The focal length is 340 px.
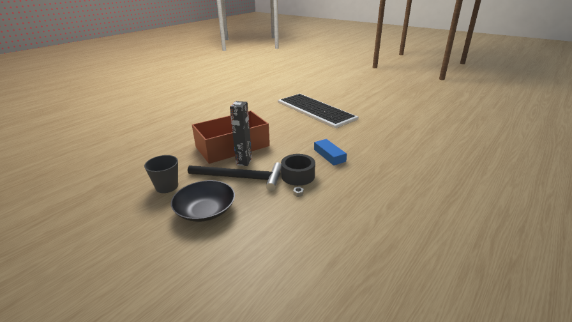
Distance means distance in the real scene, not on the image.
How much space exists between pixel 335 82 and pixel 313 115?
0.488m

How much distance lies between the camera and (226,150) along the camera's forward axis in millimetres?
1075

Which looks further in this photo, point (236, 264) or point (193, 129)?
point (193, 129)

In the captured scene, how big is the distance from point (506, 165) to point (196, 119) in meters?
1.109

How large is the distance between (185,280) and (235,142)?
17.75 inches

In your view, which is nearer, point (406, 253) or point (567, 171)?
point (406, 253)

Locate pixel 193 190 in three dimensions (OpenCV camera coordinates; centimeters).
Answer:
(-25.0, 8.0, 90.2)

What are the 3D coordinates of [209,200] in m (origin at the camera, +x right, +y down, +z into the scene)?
(-0.204, 0.106, 0.891)

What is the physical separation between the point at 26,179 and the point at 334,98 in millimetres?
1185

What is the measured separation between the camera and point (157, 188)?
36.42 inches

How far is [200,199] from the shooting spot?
898 millimetres

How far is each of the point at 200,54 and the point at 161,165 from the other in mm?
1568

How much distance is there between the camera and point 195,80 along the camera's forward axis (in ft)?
5.964

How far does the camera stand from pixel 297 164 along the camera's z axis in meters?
1.017

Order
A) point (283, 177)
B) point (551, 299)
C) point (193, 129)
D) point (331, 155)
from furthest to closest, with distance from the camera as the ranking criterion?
point (193, 129), point (331, 155), point (283, 177), point (551, 299)

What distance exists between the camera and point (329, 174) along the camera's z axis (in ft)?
3.269

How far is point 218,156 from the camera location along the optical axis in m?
1.068

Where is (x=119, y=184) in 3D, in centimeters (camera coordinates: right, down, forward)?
(-48.1, 6.9, 97.0)

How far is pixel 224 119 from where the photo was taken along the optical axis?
3.833 ft

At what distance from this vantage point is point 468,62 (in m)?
2.025

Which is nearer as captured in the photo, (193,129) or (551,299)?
(551,299)

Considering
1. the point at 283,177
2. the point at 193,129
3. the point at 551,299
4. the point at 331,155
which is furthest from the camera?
the point at 193,129

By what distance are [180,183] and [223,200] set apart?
16.6 cm
